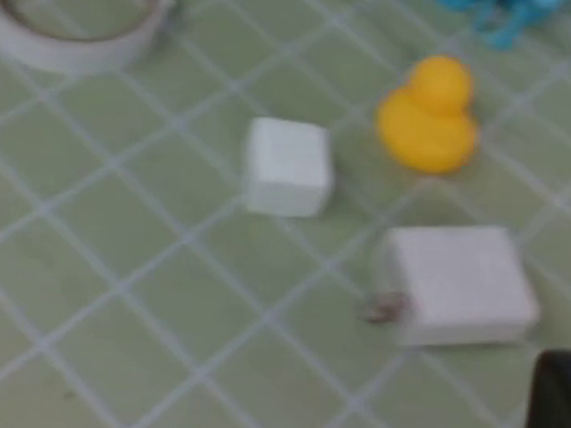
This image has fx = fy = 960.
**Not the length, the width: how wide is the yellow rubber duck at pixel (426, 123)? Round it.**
Maybe 0.05 metres.

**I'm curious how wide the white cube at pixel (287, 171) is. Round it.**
roughly 0.04 metres

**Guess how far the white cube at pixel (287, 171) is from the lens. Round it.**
Roughly 0.43 metres.

